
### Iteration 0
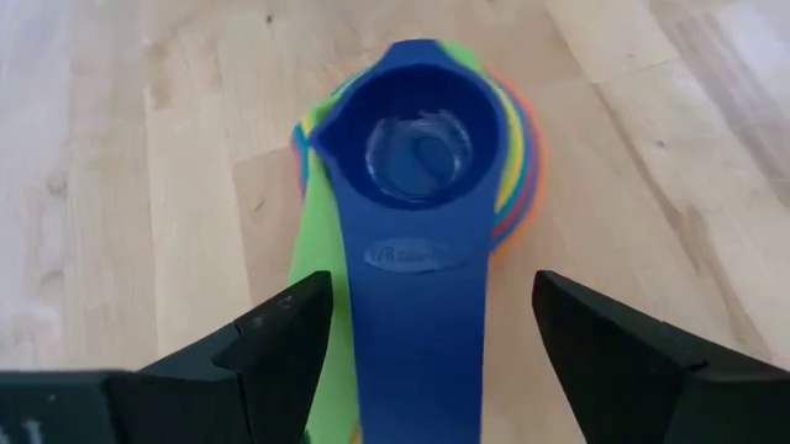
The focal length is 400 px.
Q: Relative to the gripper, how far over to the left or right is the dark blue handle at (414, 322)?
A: 0.006 metres left, approximately.

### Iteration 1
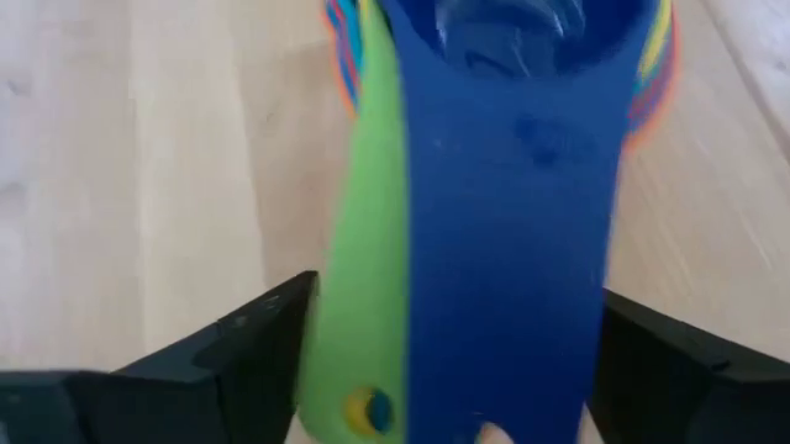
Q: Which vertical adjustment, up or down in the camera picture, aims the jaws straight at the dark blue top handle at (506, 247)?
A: It has to go up to point at the dark blue top handle at (506, 247).
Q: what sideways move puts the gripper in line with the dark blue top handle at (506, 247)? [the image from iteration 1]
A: Probably 0.011 metres right.
